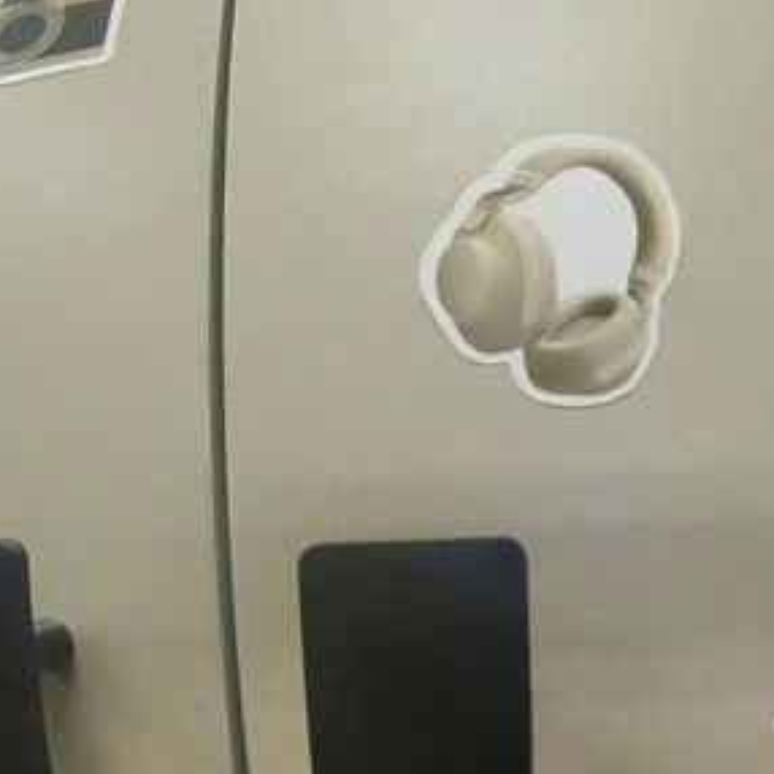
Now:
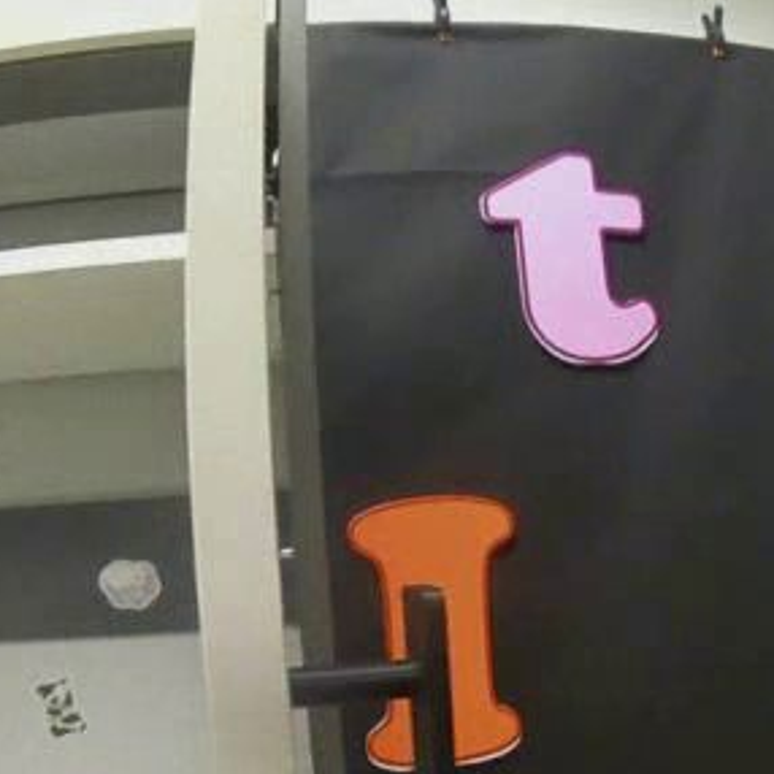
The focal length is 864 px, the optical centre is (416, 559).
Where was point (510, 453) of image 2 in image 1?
out of view
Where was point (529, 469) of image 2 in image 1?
out of view
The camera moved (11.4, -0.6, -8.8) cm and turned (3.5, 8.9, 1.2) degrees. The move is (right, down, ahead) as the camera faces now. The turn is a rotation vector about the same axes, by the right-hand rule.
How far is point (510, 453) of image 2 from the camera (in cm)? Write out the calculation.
Same point in image 1: out of view, so can't triangulate
Estimated depth ≈ 28.9 cm
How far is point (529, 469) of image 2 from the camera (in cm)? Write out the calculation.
Same point in image 1: out of view, so can't triangulate
Estimated depth ≈ 28.9 cm
